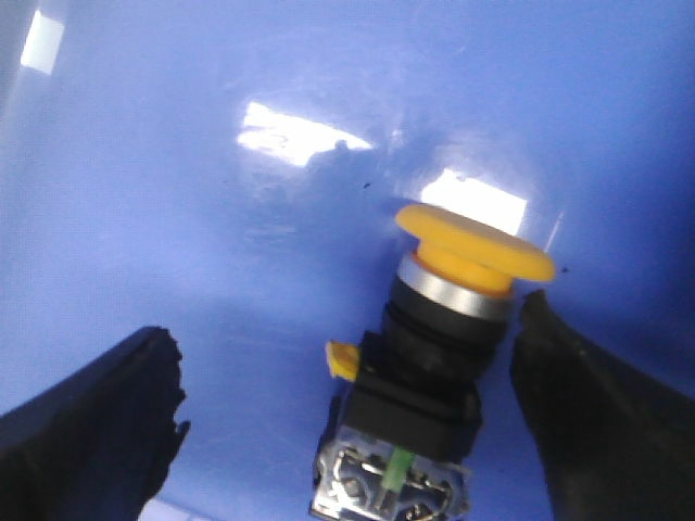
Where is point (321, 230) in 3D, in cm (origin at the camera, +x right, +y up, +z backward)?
(-0.7, 0.2, -14.3)

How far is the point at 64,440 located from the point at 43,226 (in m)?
0.094

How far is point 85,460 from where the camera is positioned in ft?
0.249

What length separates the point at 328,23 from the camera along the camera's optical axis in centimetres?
13.8

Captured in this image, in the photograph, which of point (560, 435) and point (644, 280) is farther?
point (644, 280)

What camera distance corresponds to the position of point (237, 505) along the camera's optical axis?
15.4cm

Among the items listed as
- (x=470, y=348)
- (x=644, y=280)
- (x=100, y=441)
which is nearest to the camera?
(x=100, y=441)

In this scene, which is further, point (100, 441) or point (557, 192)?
point (557, 192)

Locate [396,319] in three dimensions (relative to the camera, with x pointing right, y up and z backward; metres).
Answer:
(0.011, -0.019, -0.119)

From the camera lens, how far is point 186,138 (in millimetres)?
143

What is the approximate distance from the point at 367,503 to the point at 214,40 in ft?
0.390

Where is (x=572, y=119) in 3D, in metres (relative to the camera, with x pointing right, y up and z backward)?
(0.057, 0.030, -0.137)

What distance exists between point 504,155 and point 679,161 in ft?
0.140

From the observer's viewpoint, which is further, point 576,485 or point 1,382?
point 1,382

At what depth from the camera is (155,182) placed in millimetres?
144

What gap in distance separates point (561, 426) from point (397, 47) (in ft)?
0.316

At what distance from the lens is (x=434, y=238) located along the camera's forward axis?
0.112 m

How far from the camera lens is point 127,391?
0.088 m

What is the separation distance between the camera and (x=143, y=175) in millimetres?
144

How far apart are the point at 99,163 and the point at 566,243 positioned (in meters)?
0.126

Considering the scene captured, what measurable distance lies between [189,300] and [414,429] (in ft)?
0.233

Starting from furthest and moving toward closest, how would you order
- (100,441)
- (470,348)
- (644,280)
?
(644,280) → (470,348) → (100,441)

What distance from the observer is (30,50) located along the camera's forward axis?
0.457ft
